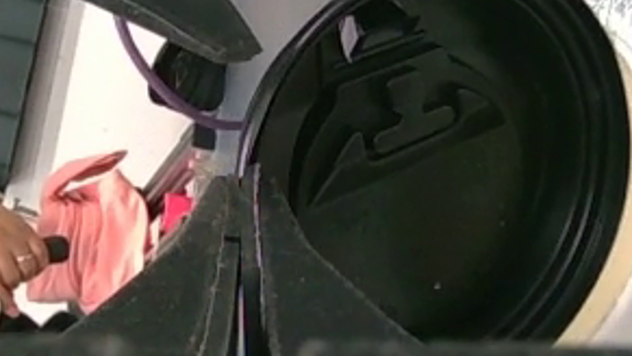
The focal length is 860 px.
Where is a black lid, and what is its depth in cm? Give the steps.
Location: (448, 159)
Edges: (324, 11), (602, 264)
Span in the image = √((602 − 324)² + (264 − 11)²) = 376 px
True span ≈ 6.8 cm
Depth = focal length × true span / span in the image = 860 × 6.8 / 376 = 15.6 cm
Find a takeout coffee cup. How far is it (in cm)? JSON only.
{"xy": [491, 168], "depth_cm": 16.8}
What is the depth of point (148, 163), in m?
1.17
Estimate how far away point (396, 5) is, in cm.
16.5
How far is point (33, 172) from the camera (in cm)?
238.8
